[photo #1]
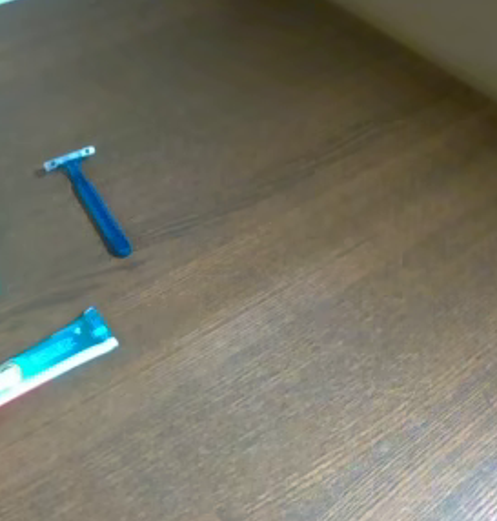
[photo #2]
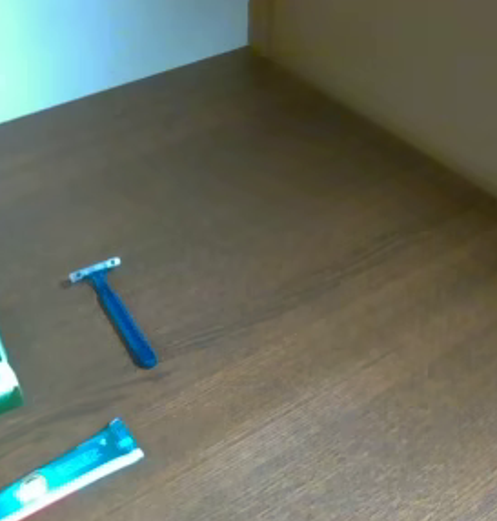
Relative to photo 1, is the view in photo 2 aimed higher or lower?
Higher
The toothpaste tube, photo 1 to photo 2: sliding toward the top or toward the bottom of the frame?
Toward the bottom
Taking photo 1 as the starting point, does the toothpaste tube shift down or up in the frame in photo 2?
Down
